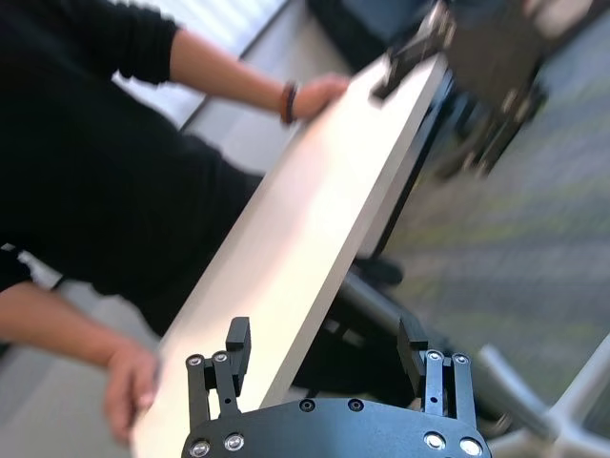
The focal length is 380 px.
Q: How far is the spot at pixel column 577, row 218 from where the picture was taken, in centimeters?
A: 104.2
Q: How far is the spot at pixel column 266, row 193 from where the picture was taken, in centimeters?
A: 63.2
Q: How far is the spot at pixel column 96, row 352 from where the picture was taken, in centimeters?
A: 48.8
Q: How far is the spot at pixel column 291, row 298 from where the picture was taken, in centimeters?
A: 32.5
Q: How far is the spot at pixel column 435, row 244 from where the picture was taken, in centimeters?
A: 144.7
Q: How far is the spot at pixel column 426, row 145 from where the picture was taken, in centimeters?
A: 191.5
